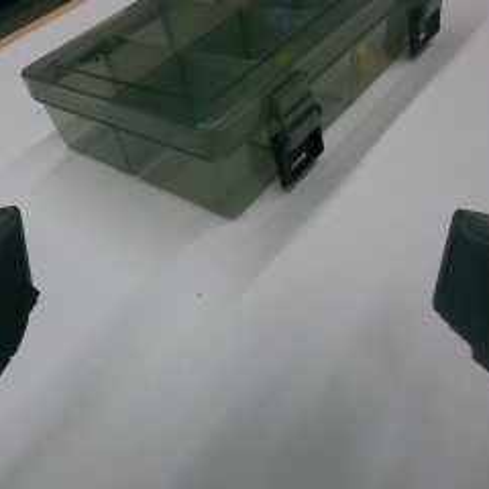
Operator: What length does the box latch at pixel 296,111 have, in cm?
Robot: Probably 4 cm.
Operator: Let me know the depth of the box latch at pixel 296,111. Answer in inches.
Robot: It's roughly 7 in from the lens.
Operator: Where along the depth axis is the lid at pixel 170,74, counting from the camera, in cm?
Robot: 21 cm.
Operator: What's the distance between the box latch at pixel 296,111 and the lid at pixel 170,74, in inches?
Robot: Estimated: 3 in.
